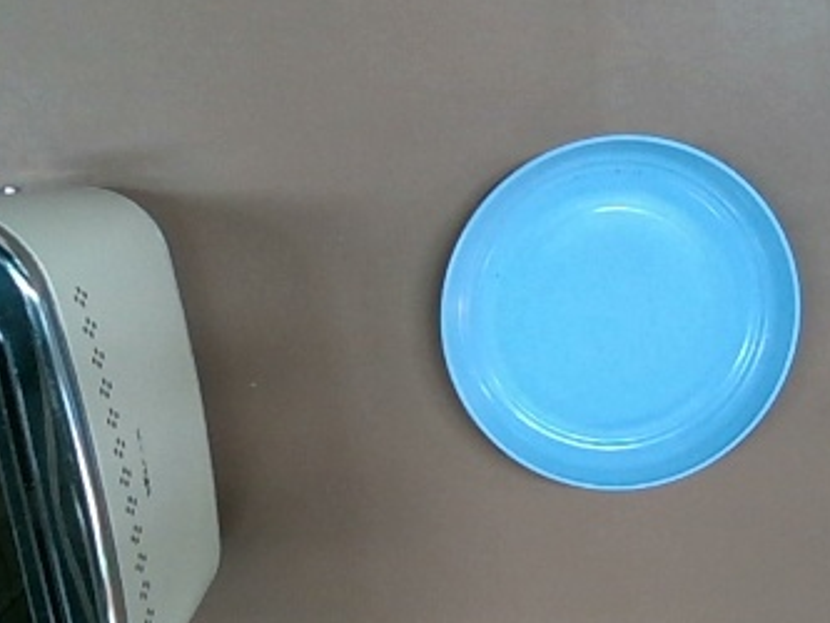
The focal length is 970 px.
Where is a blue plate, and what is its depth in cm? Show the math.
Location: (624, 277)
Edges: (442, 312), (798, 312)
Size in pixels = 798 − 442 = 356 px
True size ≈ 20.0 cm
Distance = focal length × true size / size in pixels = 970 × 20.0 / 356 = 54.5 cm
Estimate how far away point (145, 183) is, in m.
0.534
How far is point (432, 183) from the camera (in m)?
0.539
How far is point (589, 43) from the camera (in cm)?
52.7
